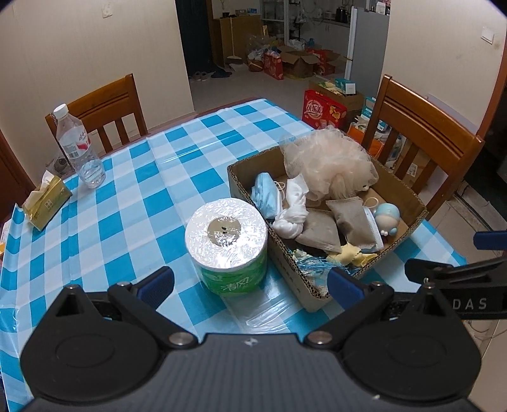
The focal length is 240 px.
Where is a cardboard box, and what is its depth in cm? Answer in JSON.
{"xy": [323, 112], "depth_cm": 171.1}
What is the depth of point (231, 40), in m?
2.92
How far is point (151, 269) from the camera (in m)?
0.35
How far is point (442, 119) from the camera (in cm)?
46.8
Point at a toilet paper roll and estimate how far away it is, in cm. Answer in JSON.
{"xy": [226, 235], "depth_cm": 27.1}
